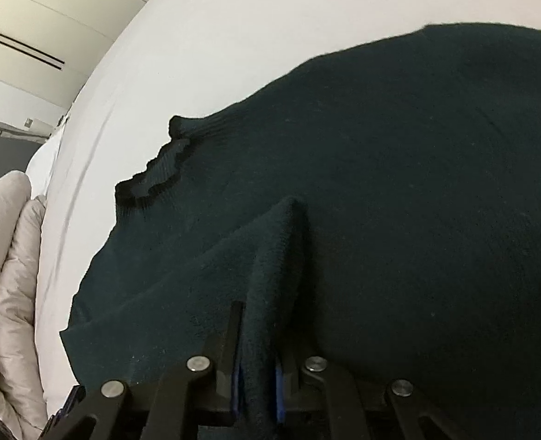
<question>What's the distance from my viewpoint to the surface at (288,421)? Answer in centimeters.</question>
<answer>6.3 cm</answer>
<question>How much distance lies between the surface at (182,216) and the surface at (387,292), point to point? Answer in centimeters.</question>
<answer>14.5 cm</answer>
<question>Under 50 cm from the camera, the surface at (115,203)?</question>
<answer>Yes</answer>
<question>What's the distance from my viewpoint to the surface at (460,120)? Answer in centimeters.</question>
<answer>9.4 cm</answer>
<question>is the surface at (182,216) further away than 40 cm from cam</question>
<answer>No</answer>
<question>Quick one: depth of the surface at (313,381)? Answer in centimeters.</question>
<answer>7.2 cm</answer>
